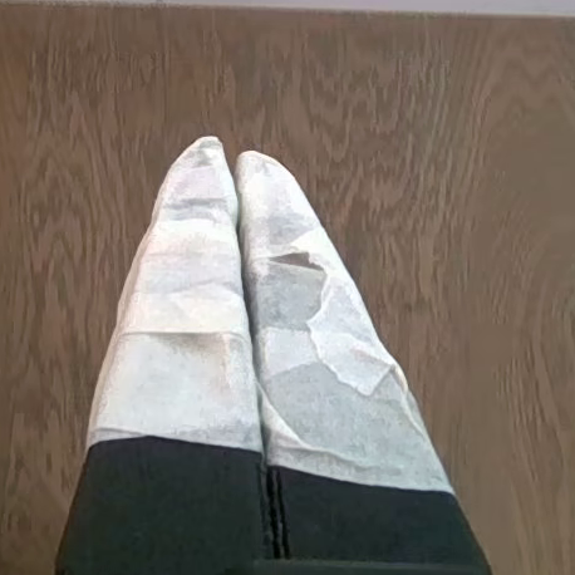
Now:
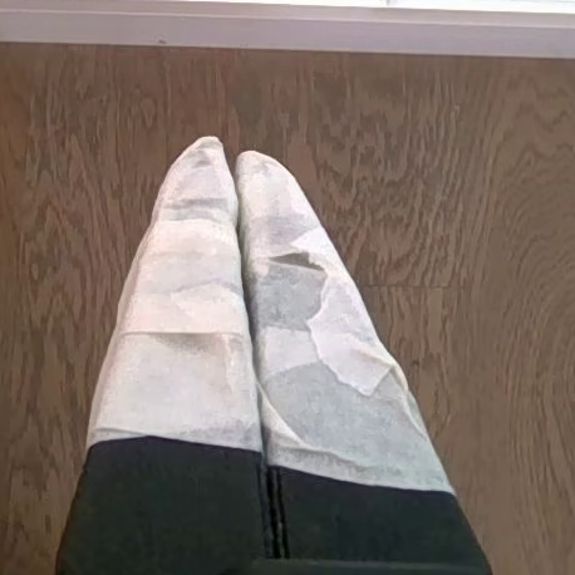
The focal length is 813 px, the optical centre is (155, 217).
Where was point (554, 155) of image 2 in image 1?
[540, 108]
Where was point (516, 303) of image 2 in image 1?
[505, 249]
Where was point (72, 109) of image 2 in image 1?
[72, 65]
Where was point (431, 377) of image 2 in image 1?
[422, 320]
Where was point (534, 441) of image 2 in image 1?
[522, 382]
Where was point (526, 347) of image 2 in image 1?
[515, 291]
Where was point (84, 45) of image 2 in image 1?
[84, 4]
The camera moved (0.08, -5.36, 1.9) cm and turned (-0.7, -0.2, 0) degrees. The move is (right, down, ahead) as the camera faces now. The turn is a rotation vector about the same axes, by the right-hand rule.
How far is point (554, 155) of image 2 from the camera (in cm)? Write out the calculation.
In image 1: (540, 108)
Lens distortion: small
Corrected for the turn = (540, 108) rotated by (0.7, 0.2, 0) degrees = (544, 98)
Shift in y = 98 - 155 = -57 px
Pixels from centre = 98 - 217 = -119 px
Depth = (focal length * move down - pixels from centre * move ahead) / shift = (813 * (-5.36) - (-119) * 1.9) / (-57) = (-4357.68 - (-226.1)) / (-57) = -4131.58 / (-57) = 72.5 cm
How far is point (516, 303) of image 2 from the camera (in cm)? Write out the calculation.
In image 1: (505, 249)
Lens distortion: small
Corrected for the turn = (505, 249) rotated by (0.7, 0.2, 0) degrees = (508, 239)
Shift in y = 239 - 303 = -64 px
Pixels from centre = 239 - 217 = 22 px
Depth = (focal length * move down - pixels from centre * move ahead) / shift = (813 * (-5.36) - 22 * 1.9) / (-64) = (-4357.68 - 41.8) / (-64) = -4399.48 / (-64) = 68.7 cm
